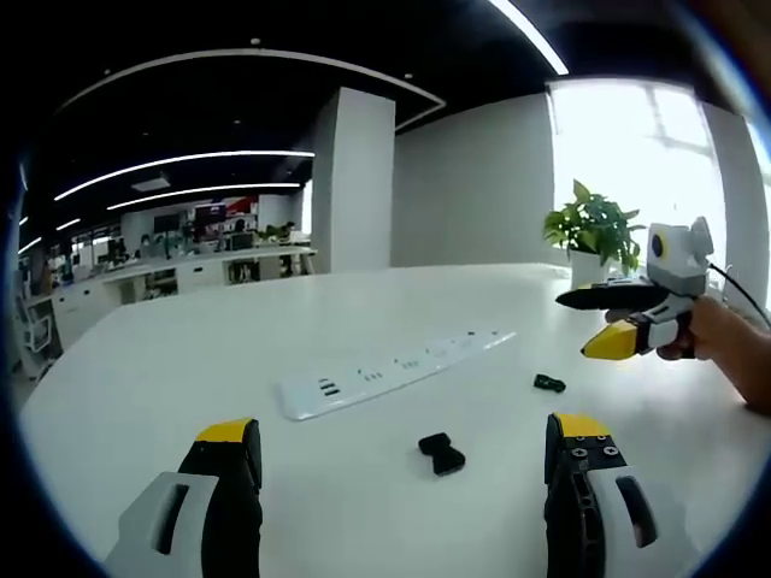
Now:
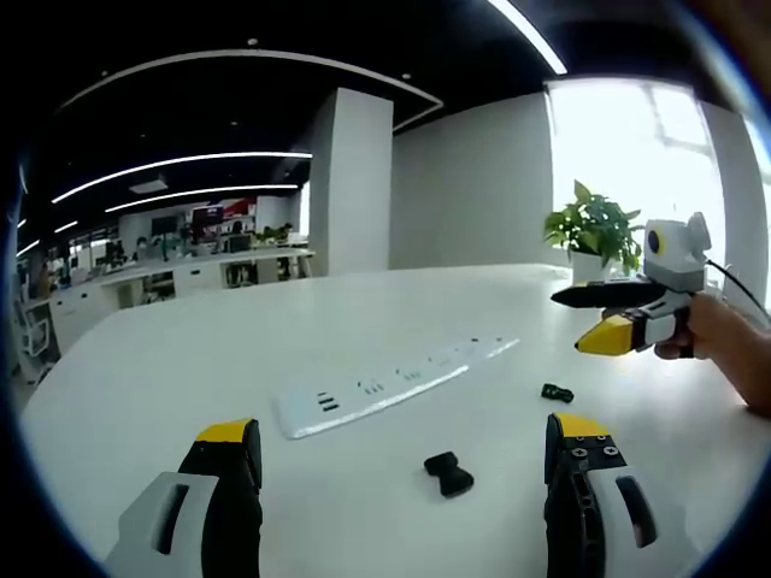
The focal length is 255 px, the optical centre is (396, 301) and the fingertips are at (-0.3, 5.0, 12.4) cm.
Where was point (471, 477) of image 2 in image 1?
[463, 456]
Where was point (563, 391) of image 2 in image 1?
[555, 382]
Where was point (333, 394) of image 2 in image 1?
[334, 380]
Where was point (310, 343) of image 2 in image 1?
[312, 335]
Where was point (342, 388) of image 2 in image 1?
[343, 375]
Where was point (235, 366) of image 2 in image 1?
[238, 357]
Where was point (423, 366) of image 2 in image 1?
[421, 357]
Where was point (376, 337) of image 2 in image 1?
[376, 330]
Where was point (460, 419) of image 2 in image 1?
[455, 405]
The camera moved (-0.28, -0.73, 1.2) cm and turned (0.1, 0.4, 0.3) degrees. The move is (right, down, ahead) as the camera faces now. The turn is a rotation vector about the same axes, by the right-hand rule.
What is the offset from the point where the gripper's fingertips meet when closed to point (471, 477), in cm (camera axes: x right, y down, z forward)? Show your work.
In image 1: (463, 456)
Lens distortion: too large to triangulate
Depth ≈ 11.5 cm
Right of the camera ≈ 4.2 cm
Down from the camera ≈ 10.0 cm
From the fingertips = (right, down, depth) − fingertips = (4.2, 10.0, 11.5) − (-0.3, 5.0, 12.4) = (4.5, 5.0, -0.9) cm
Between the fingers? no
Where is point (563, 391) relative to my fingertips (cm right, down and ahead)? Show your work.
In image 1: (555, 382)
Lens distortion: too large to triangulate
Depth ≈ 18.9 cm
Right of the camera ≈ 15.4 cm
Down from the camera ≈ 8.3 cm
From the fingertips = (right, down, depth) − fingertips = (15.4, 8.3, 18.9) − (-0.3, 5.0, 12.4) = (15.7, 3.3, 6.5) cm
Between the fingers? no
